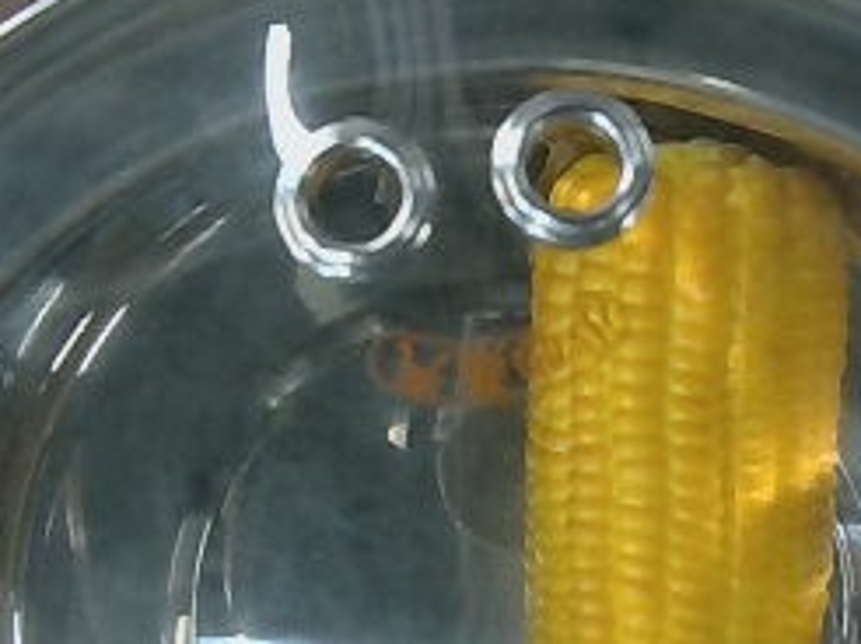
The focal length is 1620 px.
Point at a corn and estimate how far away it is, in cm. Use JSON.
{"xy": [684, 334], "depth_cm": 25.2}
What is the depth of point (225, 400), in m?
0.262
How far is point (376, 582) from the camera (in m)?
0.281
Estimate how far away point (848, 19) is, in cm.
21.3
